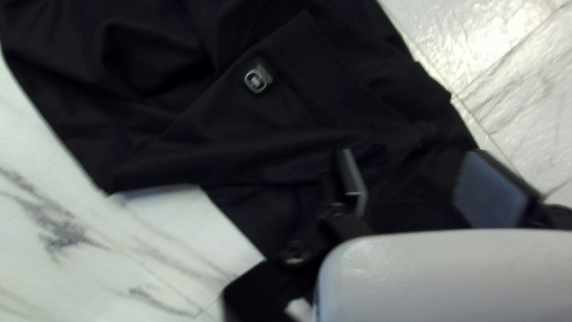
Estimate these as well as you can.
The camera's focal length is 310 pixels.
the shirt near (x=239, y=137) camera distance: 9.1 inches.
straight-line distance point (x=294, y=127) to the shirt near (x=239, y=137): 1.6 inches.
depth of point (x=294, y=127): 9.1 inches.
distance from point (x=18, y=34) to point (x=154, y=117): 3.6 inches.
lens-to-point (x=219, y=163) distance: 9.4 inches.
